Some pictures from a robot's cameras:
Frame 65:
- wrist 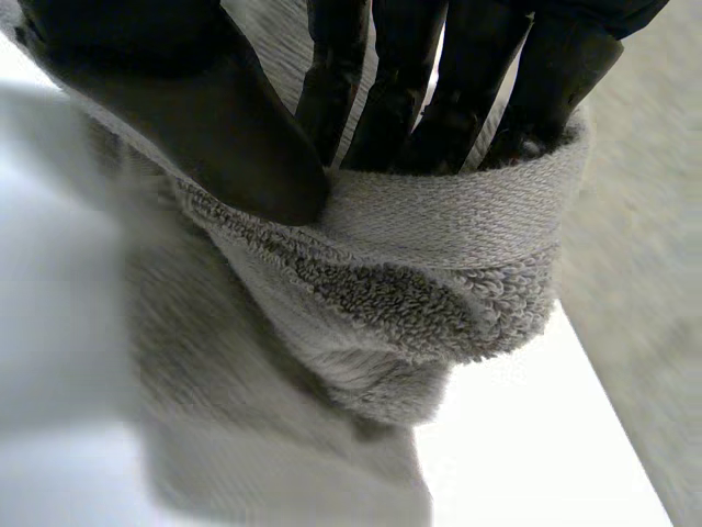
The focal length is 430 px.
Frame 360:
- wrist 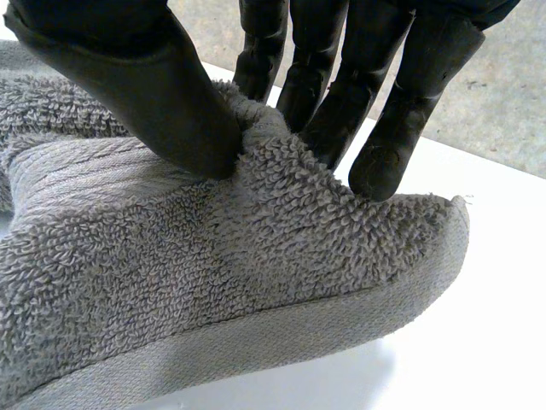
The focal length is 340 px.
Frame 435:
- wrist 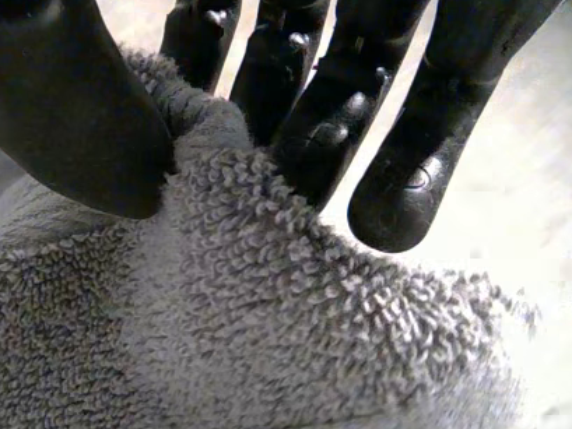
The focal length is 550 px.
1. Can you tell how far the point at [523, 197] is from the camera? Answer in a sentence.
The point at [523, 197] has a depth from the camera of 84.6 cm.
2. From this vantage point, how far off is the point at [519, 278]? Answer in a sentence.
In camera coordinates, the point at [519, 278] has a depth of 76.1 cm.
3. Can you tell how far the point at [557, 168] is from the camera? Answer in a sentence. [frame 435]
Along the camera's viewing axis, the point at [557, 168] is 89.8 cm out.
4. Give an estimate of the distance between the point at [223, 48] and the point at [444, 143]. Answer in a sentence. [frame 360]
The real-world distance between the point at [223, 48] and the point at [444, 143] is approximately 46.7 cm.
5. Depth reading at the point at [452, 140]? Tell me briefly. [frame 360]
The depth of the point at [452, 140] is 59.2 cm.
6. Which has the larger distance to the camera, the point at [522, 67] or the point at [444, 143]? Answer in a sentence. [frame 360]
Ranking the point at [522, 67] and the point at [444, 143] by depth, the farther comes out as the point at [444, 143].
